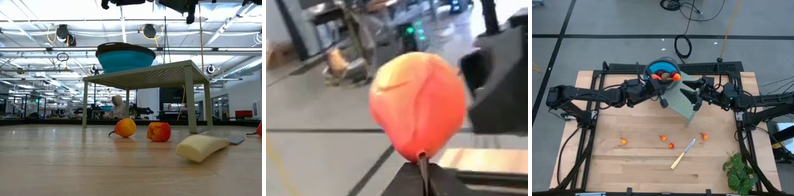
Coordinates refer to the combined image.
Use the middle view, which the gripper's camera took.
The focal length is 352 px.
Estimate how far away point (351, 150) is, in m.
2.95
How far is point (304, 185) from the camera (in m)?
2.63
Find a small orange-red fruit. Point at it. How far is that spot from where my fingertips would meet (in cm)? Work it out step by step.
Where the fingertips would meet: pixel (420, 175), depth ≈ 11.0 cm
Small orange-red fruit: pixel (417, 105), depth ≈ 10.4 cm
Forward = object depth − fingertip depth = 10.4 − 11.0 = -0.6 cm
Right of the fingertips ≈ -0.1 cm
Down from the fingertips ≈ -2.2 cm
Distance = √(forward² + right² + down²) = √((-0.6)² + (-0.1)² + (-2.2)²) = 2.3 cm
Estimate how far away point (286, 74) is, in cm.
625.0
